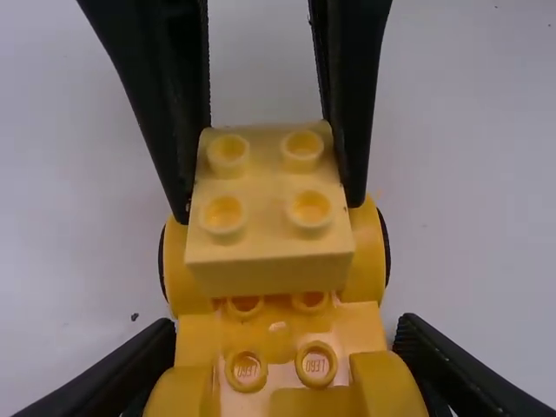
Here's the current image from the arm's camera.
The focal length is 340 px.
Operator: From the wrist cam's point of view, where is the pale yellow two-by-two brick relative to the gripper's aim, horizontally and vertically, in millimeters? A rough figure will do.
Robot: 4 to the left, 45 up
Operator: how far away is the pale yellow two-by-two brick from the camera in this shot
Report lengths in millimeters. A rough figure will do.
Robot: 73
